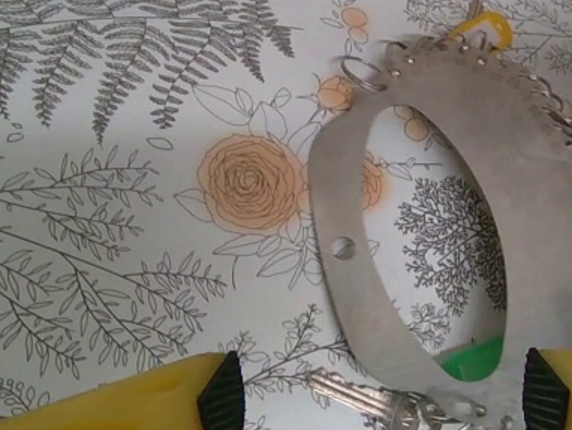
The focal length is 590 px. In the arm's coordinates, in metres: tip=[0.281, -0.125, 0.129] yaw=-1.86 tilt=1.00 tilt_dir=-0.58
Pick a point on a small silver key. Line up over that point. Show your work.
Small silver key: at (346, 393)
Going straight down, the gripper lands at: (241, 423)
Gap right in the picture ≈ 0.036 m
Gap up in the picture ≈ 0.010 m
Picture right, in the arm's axes = (cos(yaw), sin(yaw)) = (cos(-1.86), sin(-1.86)) = (-0.285, -0.958)
Picture up, in the arm's axes = (-sin(yaw), cos(yaw)) = (0.958, -0.285)
Move = gap right * picture right + gap up * picture up = 0.036 * (-0.285, -0.958) + 0.010 * (0.958, -0.285) = (-0.001, -0.037) m
New position = tip + move = (0.281, -0.125) + (-0.001, -0.037) = (0.280, -0.162) m
Distance to move = sqrt((-0.001)^2 + (-0.037)^2) = 0.037 m
Lined up already (within 0.02 m)? 0.037 >= 0.02, so no
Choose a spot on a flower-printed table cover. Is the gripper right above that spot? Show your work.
Flower-printed table cover: at (69, 179)
Going straight down, the gripper lands at: (241, 423)
Gap right in the picture ≈ -0.066 m
Gap up in the picture ≈ 0.074 m
Picture right, in the arm's axes = (cos(yaw), sin(yaw)) = (cos(-1.86), sin(-1.86)) = (-0.285, -0.958)
Picture up, in the arm's axes = (-sin(yaw), cos(yaw)) = (0.958, -0.285)
Move = gap right * picture right + gap up * picture up = -0.066 * (-0.285, -0.958) + 0.074 * (0.958, -0.285) = (0.090, 0.042) m
New position = tip + move = (0.281, -0.125) + (0.090, 0.042) = (0.371, -0.083) m
Distance to move = sqrt(0.090^2 + 0.042^2) = 0.099 m
Lined up (within 0.02 m)? 0.099 >= 0.02, so no
